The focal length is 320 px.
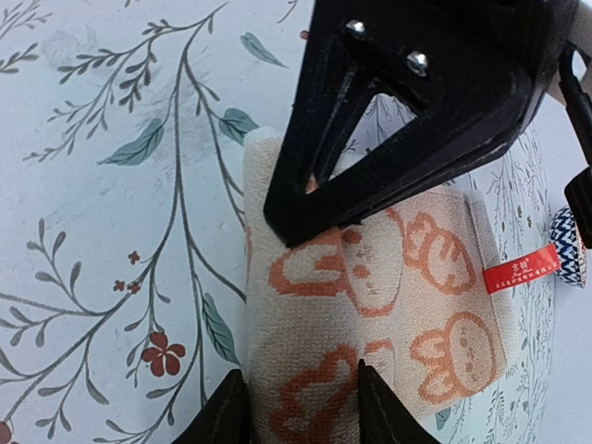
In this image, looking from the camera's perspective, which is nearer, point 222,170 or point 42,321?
point 42,321

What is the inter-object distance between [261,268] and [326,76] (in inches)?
2.32

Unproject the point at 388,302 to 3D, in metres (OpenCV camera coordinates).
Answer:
(0.035, 0.032, 0.116)

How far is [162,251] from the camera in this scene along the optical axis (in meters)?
0.098

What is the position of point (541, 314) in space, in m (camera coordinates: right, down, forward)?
(0.316, 0.123, 0.311)

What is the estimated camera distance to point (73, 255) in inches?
3.22

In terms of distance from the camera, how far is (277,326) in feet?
0.277

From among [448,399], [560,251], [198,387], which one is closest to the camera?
[198,387]

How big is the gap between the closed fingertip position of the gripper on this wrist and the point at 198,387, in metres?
0.037

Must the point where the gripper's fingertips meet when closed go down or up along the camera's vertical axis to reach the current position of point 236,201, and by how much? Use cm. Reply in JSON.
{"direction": "up", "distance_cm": 5.9}

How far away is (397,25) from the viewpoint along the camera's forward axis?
0.207 feet

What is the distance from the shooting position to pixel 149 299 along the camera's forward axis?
9.3 centimetres

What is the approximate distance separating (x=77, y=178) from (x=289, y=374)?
0.293 ft

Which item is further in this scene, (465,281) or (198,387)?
(465,281)

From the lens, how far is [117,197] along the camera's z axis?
0.092m

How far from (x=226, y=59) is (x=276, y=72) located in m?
0.025

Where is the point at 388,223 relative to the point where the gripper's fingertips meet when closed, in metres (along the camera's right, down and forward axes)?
(0.038, -0.051, 0.037)

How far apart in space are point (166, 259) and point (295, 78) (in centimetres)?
10.0

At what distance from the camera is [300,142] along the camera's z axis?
0.288 ft

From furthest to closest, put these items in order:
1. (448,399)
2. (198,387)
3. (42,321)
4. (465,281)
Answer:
(465,281) → (448,399) → (198,387) → (42,321)

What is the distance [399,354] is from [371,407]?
0.201 ft

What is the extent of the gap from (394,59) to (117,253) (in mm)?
99

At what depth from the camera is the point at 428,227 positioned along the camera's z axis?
158 millimetres

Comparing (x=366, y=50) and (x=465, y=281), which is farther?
(x=465, y=281)

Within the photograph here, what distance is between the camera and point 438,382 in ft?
0.418

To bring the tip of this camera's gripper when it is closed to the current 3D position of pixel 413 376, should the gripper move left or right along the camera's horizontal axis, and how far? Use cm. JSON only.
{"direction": "right", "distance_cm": 5.1}

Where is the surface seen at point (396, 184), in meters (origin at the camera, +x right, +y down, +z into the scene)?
(0.025, -0.009, 0.075)
